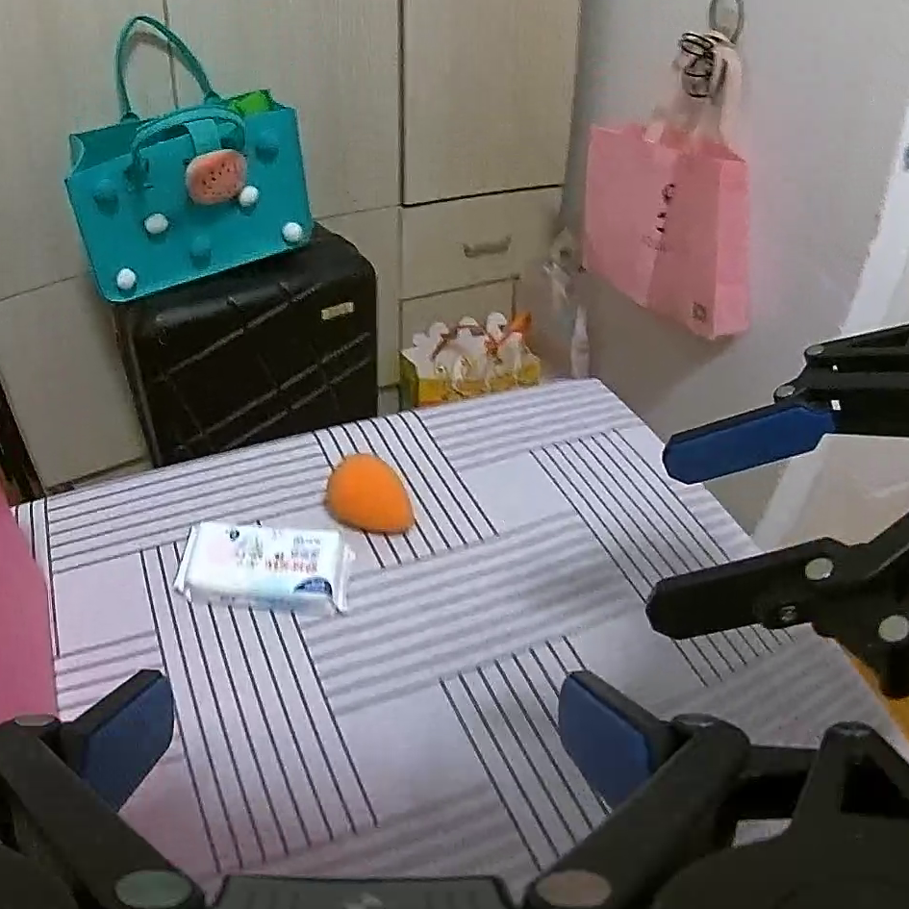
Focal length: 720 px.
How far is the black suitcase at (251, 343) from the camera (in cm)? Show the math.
Real size ≈ 35.3 cm
Endpoints: (126, 372), (375, 315)
Size in the image = √((375 - 126)² + (372 - 315)²) = 255 px
Depth = focal length · real size / size in the image = 720 · 35.3 / 255 = 99.7 cm
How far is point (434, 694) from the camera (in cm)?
33.8
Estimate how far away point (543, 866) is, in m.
0.274
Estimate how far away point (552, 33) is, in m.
0.989
